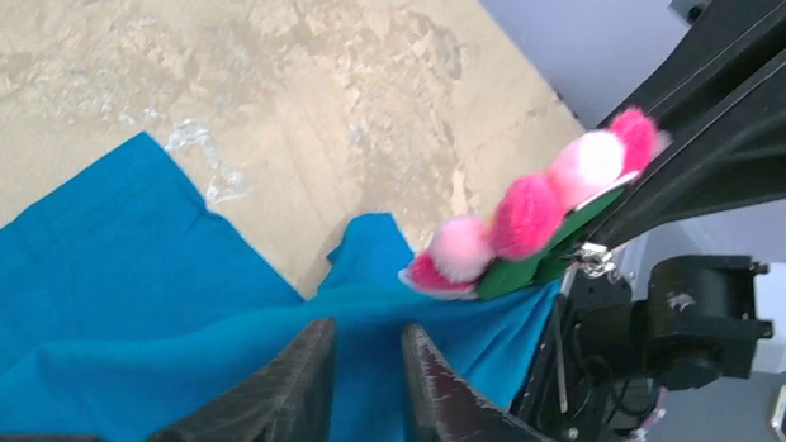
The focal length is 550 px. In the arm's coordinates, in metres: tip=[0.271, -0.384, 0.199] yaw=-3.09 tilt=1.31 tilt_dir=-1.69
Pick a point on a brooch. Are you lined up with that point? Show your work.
Brooch: at (528, 215)
Spot straight below the gripper: (367, 330)
Gap right in the image ≈ 0.001 m
Gap up in the image ≈ 0.010 m
Image right, in the arm's axes = (cos(yaw), sin(yaw)) = (cos(-3.09), sin(-3.09)) = (-0.999, -0.052)
Image up, in the arm's axes = (-sin(yaw), cos(yaw)) = (0.052, -0.999)
Move = gap right * image right + gap up * image up = 0.001 * (-0.999, -0.052) + 0.010 * (0.052, -0.999) = (0.000, -0.010) m
New position = tip + move = (0.271, -0.384) + (0.000, -0.010) = (0.271, -0.394) m
Length of the move = sqrt(0.000^2 + (-0.010)^2) = 0.010 m
Lined up (within 0.02 m)? 0.010 < 0.02, so yes
